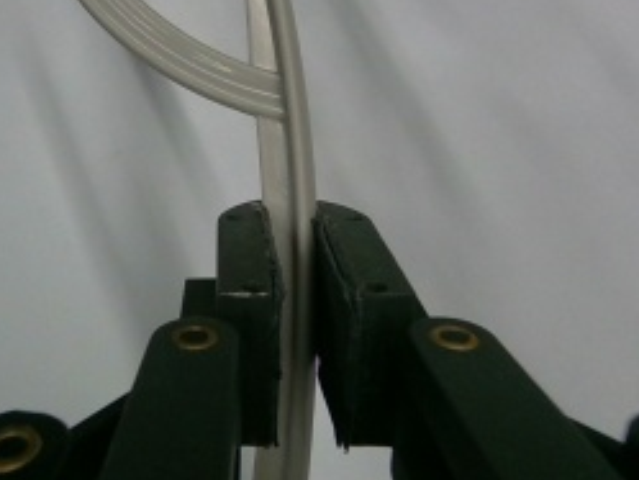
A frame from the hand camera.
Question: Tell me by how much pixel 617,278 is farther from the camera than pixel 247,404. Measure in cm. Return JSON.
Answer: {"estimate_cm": 13.5}

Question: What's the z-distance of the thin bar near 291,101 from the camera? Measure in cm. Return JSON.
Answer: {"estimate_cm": 9.4}

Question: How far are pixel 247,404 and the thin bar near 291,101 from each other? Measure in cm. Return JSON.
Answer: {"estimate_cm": 4.9}

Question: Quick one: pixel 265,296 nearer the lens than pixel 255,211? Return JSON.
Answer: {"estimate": true}

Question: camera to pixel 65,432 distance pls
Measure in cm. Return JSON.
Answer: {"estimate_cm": 5.6}

